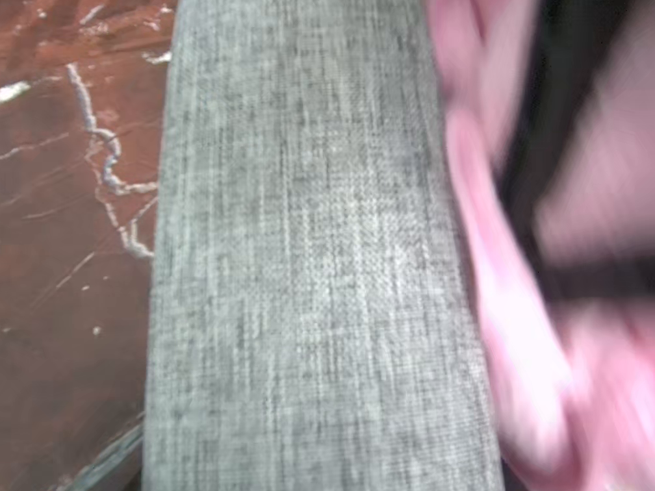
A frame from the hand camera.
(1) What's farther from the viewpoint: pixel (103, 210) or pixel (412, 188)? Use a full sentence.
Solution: Comparing pixel (103, 210) with pixel (412, 188), the object at greater depth is pixel (103, 210).
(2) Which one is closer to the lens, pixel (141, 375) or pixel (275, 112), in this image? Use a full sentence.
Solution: Comparing pixel (141, 375) with pixel (275, 112), the nearer to the camera is pixel (275, 112).
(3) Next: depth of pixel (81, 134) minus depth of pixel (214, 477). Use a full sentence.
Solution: The depth offset of pixel (81, 134) relative to pixel (214, 477) is 5.3 cm.
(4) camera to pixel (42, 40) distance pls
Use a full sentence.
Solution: The camera's distance to pixel (42, 40) comes out to 12.9 cm.
